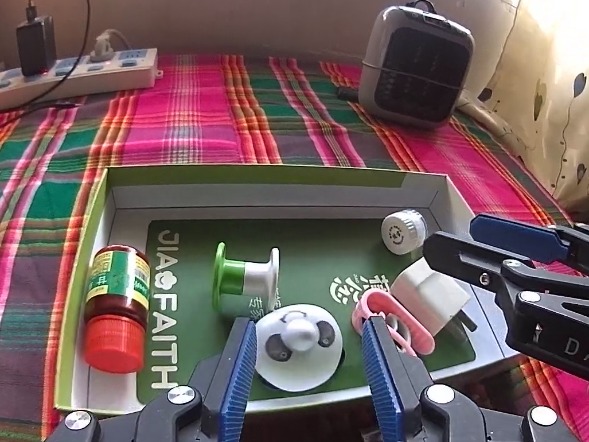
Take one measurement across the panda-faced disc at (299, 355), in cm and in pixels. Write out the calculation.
Actual size ≈ 4.2 cm
Edges: (299, 393), (301, 304)
Apparent size = sqrt((301 - 299)^2 + (393 - 304)^2) = 89 px
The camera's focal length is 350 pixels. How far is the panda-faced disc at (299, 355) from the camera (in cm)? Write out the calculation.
Depth = focal length * actual size / apparent size = 350 * 4.2 / 89 = 16.5 cm
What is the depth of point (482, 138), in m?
0.425
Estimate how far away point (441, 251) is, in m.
0.154
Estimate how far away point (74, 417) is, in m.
0.065
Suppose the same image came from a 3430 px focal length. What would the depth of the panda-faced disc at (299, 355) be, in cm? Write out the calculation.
Depth = focal length * actual size / apparent size = 3430 * 4.2 / 89 = 161.9 cm
